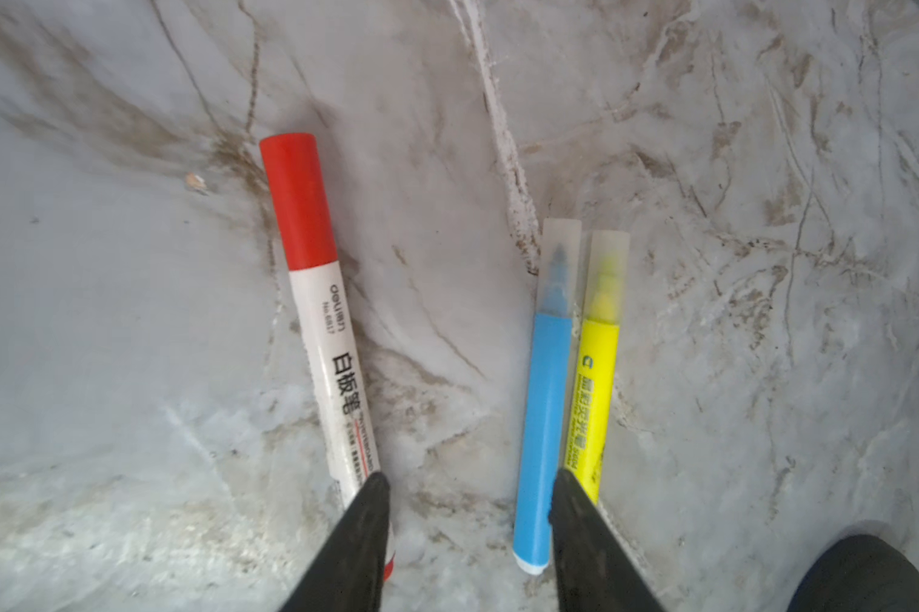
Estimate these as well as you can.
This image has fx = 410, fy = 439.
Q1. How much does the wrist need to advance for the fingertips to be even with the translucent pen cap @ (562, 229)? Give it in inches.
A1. 3.3 inches

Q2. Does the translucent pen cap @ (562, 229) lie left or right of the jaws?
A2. right

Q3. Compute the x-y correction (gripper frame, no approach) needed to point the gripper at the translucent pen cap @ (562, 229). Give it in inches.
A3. right 1.3 inches, then up 1.1 inches

